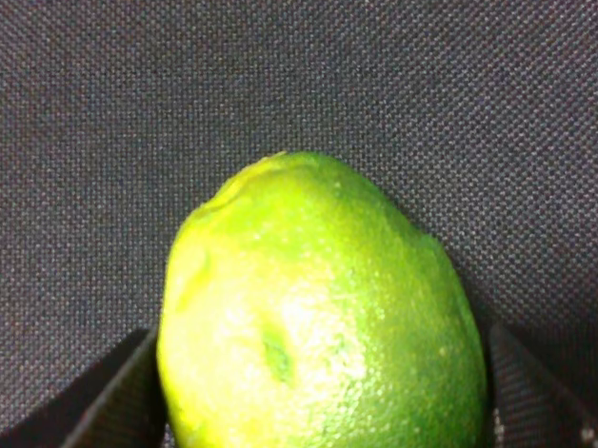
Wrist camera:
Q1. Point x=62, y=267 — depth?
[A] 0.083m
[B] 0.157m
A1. B

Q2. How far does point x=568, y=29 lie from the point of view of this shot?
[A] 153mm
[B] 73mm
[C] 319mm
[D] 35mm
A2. A

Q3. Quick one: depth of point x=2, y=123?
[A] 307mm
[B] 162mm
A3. B

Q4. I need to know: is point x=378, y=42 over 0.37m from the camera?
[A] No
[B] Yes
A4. A

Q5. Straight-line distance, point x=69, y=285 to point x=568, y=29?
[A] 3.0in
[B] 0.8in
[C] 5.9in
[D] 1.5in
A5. C

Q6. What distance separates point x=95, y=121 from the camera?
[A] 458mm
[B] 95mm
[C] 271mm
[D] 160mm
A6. D

